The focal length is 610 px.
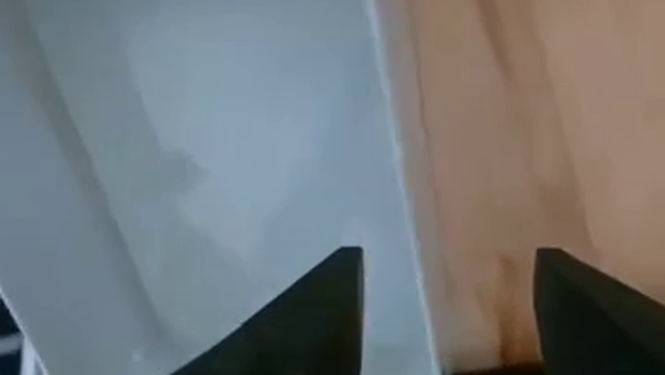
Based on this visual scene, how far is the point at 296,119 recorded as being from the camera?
0.211 meters

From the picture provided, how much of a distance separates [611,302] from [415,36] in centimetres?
12.6

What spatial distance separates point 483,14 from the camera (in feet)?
0.576

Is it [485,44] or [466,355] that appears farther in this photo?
[466,355]

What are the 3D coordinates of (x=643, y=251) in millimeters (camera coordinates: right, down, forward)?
(110, 23, 204)

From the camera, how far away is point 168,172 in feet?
0.770

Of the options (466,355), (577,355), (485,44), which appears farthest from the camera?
(466,355)

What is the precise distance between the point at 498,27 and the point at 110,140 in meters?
0.145

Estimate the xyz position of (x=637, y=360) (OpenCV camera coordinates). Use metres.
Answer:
(0.034, 0.019, 0.064)

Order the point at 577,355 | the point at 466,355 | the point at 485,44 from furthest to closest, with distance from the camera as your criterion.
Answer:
1. the point at 466,355
2. the point at 485,44
3. the point at 577,355

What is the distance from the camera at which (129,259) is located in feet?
0.852

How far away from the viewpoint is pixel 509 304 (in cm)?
23.0

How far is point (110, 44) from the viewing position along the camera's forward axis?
213mm

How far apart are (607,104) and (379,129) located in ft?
0.244

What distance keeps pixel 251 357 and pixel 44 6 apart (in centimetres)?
18.6

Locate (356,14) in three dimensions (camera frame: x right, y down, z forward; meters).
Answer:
(0.008, -0.054, 0.188)

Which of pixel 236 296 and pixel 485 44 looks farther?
pixel 236 296

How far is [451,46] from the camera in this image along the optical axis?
18.3 centimetres

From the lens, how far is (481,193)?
0.680ft

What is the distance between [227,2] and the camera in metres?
0.195

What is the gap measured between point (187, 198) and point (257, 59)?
0.066 metres

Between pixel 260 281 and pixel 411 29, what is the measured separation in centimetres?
12.2

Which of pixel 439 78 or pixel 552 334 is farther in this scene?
pixel 439 78
